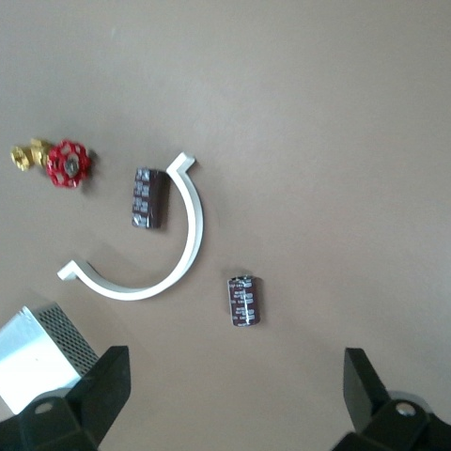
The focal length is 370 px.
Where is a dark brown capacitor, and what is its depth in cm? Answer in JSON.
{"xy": [150, 190], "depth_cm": 37.1}
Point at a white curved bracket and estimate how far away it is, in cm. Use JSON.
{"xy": [82, 270], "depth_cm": 39.5}
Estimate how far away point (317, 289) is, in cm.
37.5
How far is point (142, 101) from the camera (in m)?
0.392
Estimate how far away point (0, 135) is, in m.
0.425
